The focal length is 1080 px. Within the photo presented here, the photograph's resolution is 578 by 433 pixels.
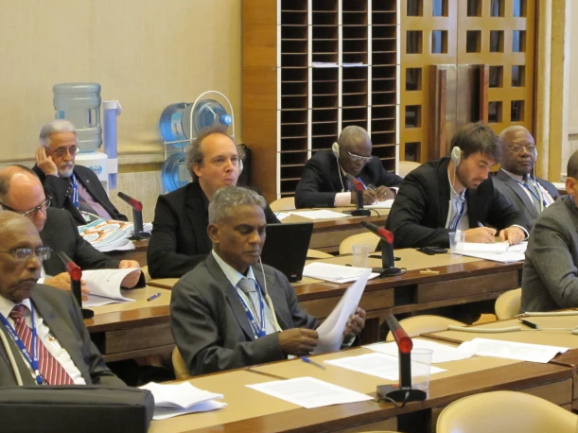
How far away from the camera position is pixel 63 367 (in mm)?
3074

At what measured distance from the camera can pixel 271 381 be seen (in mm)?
3091

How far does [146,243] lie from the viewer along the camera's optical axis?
5.83 m

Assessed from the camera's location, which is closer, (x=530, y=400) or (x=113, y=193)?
(x=530, y=400)

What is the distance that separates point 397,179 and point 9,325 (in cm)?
500

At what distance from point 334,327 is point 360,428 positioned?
0.59 m

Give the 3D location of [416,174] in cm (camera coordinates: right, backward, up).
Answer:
(68, -577, 22)

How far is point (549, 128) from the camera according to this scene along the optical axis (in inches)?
439

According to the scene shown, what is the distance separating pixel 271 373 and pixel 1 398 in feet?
2.95

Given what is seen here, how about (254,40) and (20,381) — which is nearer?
(20,381)

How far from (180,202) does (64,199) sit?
5.47ft

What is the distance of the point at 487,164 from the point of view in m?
5.57

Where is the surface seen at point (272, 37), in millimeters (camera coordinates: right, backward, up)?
(-127, -8533, 1412)

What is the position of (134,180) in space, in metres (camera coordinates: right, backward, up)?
(-1.19, -8.34, 0.28)

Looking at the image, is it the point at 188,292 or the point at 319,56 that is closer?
the point at 188,292

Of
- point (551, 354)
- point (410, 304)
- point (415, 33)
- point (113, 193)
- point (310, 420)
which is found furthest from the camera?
point (415, 33)

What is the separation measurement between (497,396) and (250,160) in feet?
20.2

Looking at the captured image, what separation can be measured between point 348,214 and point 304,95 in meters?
2.15

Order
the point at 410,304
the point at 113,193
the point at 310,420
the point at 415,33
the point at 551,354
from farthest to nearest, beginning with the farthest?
the point at 415,33 > the point at 113,193 > the point at 410,304 > the point at 551,354 > the point at 310,420

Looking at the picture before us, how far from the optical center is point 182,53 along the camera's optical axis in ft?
27.9

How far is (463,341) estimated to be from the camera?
363 cm

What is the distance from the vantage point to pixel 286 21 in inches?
344

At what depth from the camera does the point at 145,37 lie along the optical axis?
827cm
